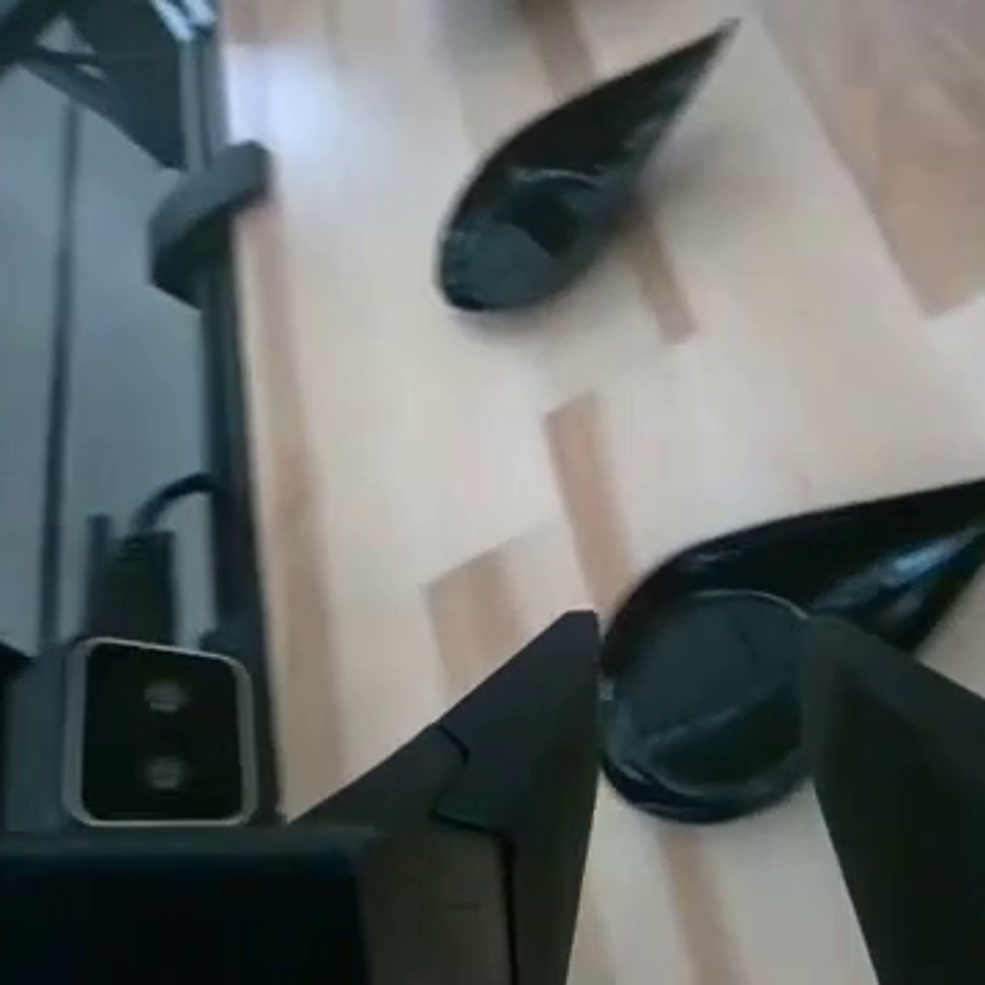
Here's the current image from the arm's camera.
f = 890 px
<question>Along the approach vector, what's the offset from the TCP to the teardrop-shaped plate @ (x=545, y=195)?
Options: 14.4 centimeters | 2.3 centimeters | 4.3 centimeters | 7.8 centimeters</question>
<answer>14.4 centimeters</answer>
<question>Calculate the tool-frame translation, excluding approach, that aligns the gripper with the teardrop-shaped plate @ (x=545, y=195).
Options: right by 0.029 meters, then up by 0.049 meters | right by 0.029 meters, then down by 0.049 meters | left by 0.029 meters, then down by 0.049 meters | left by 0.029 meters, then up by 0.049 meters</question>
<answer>left by 0.029 meters, then up by 0.049 meters</answer>
